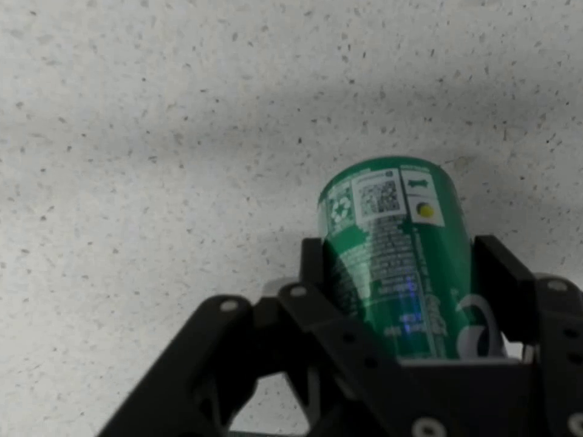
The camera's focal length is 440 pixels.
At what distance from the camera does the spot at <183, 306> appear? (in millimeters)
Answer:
234mm
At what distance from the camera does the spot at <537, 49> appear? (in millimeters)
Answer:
191mm
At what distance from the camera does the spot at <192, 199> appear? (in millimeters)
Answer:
208mm
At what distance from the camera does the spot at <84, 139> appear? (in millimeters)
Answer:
192mm
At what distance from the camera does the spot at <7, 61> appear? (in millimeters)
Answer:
176mm
